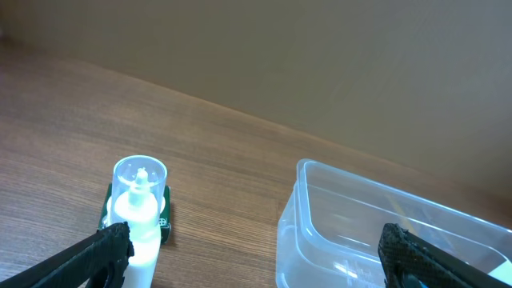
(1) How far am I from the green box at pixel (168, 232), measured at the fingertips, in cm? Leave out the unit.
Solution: 20.0
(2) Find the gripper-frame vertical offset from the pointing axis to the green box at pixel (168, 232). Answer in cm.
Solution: 12.5 down
